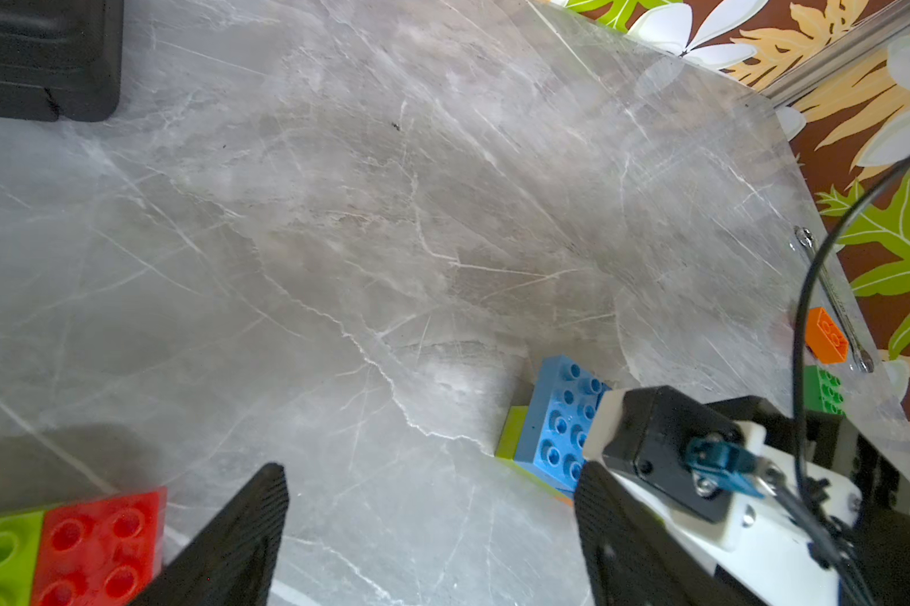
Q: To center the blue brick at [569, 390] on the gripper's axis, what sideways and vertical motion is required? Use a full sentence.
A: To center the blue brick at [569, 390] on the tool axis, the gripper moves 8.0 centimeters to the right and 7.4 centimeters down.
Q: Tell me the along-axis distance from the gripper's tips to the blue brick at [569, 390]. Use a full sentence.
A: Measured along the approach axis, the fingertips are short of the blue brick at [569, 390] by 10.8 centimeters.
